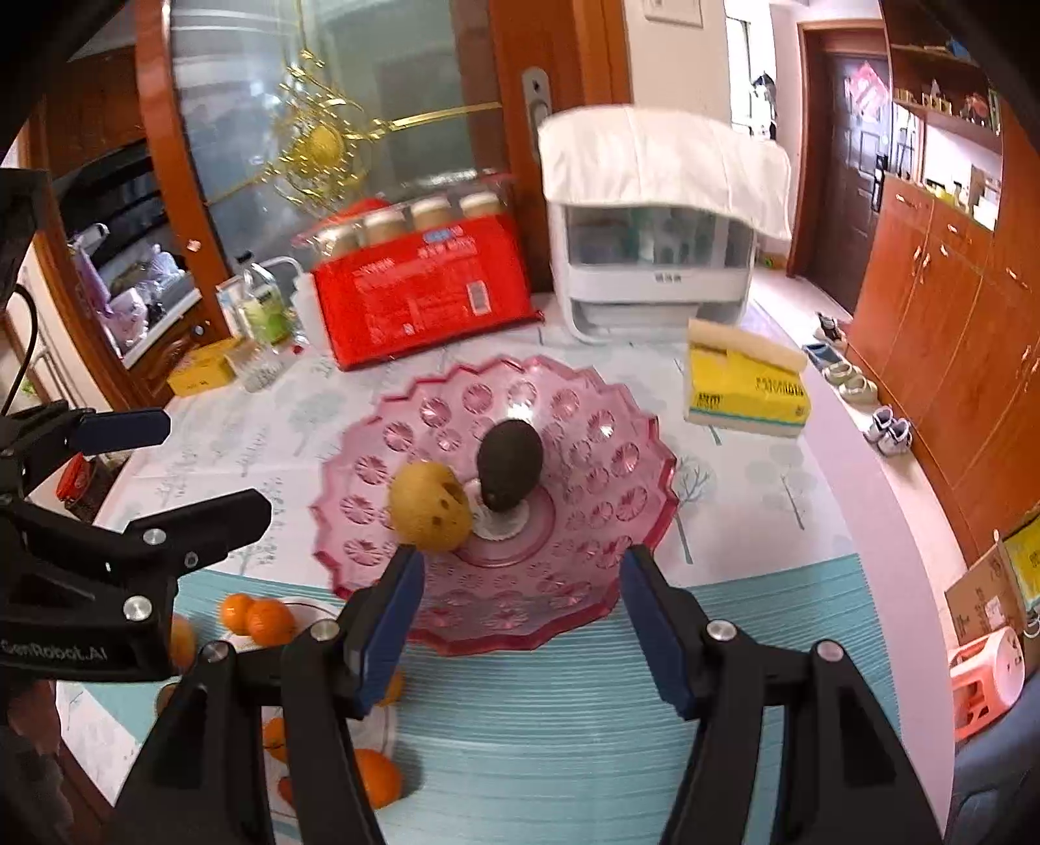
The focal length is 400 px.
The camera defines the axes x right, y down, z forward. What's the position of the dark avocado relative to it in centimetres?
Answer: (-1.0, 1.5, 31.7)
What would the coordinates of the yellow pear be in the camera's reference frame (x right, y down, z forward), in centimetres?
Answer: (-6.4, 4.3, 27.4)
